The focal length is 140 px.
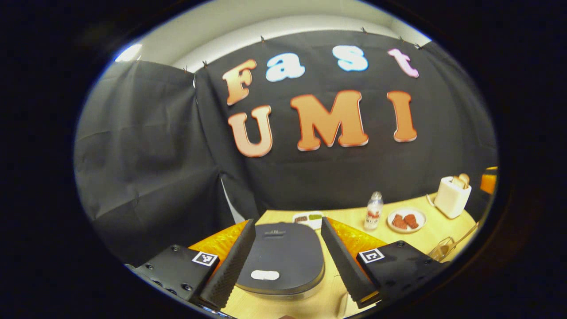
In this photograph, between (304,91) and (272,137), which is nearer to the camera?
(304,91)

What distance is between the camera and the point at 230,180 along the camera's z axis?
3.550ft

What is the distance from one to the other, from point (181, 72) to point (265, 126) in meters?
1.00

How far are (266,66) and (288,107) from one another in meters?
0.38

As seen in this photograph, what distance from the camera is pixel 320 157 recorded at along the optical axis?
2.389 feet

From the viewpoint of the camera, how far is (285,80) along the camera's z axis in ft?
2.29

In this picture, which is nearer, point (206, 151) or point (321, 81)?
point (321, 81)

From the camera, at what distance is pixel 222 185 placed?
1082mm

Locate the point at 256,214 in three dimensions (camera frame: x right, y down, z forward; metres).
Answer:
(-0.235, 0.537, 1.159)

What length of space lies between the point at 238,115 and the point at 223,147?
31.1 centimetres

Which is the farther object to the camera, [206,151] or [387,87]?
[206,151]

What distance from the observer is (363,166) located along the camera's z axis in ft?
2.09

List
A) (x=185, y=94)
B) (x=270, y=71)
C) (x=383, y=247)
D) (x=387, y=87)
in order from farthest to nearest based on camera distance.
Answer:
(x=185, y=94)
(x=270, y=71)
(x=387, y=87)
(x=383, y=247)

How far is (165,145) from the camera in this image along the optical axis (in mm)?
635

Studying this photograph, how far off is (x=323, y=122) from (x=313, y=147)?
0.15 meters

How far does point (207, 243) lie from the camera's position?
8.6cm

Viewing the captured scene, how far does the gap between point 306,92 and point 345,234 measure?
0.75 meters

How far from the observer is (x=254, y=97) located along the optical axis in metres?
0.80

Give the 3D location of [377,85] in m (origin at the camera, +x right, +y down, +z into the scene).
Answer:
(0.480, -0.434, 0.502)

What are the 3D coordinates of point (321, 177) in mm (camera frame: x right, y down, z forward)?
(213, 107, 753)

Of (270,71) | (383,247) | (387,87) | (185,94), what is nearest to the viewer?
(383,247)

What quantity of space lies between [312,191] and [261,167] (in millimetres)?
365

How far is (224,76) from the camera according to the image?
2.782 feet
